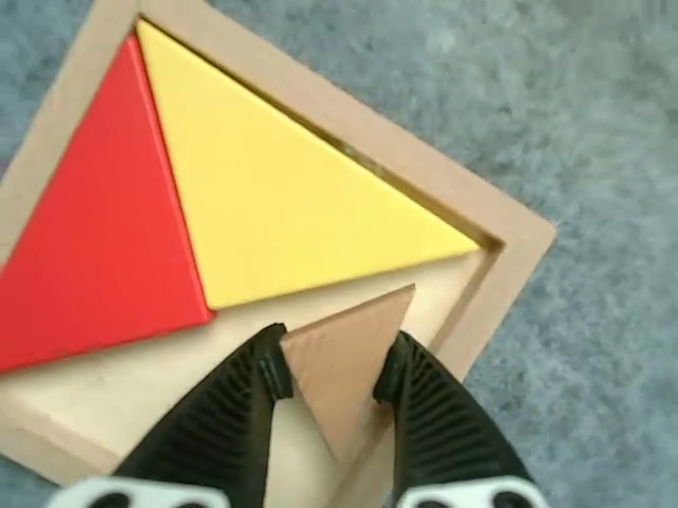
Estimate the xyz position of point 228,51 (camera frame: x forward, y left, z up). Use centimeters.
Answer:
(11.1, 2.8, 4.7)

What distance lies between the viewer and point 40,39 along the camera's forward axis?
116 millimetres

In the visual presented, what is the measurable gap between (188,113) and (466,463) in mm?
93

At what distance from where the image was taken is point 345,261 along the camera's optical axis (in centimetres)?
11.4

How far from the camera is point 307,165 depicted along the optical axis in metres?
0.112

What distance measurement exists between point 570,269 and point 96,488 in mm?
113

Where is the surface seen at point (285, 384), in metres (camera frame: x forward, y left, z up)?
(0.108, 0.014, -0.029)

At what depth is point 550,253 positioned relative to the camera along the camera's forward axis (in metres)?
0.124

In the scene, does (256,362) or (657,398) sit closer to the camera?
(256,362)

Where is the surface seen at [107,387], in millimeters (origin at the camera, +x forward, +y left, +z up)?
(123, 62, -34)

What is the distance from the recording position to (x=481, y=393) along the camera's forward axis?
12.8cm

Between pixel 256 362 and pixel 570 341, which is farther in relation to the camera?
pixel 570 341

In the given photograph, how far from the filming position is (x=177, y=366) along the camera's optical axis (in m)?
0.123

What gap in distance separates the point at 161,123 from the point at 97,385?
69 millimetres

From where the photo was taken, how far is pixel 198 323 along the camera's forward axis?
4.56 inches

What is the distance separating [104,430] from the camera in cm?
12.5

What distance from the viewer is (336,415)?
112 mm

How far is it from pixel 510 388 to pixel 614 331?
0.031 m

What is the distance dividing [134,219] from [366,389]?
0.068 meters

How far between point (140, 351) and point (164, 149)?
52 mm
